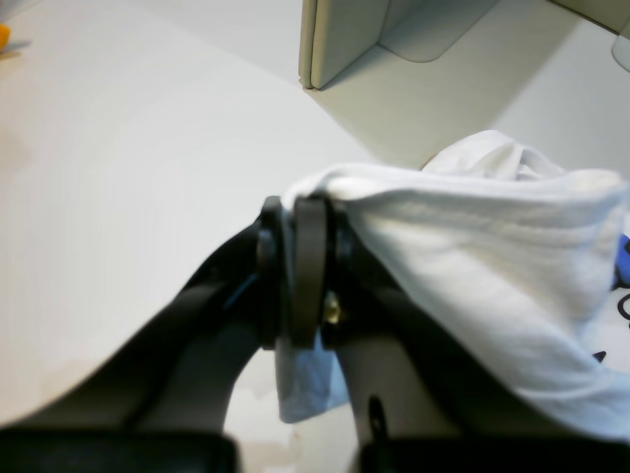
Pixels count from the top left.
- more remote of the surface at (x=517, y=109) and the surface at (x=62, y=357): the surface at (x=517, y=109)
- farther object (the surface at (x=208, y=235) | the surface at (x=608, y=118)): the surface at (x=608, y=118)
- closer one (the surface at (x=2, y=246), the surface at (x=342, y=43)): the surface at (x=2, y=246)
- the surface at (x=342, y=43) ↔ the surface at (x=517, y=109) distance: 182 mm
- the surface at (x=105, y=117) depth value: 319 mm
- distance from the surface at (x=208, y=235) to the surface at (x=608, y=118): 394 mm
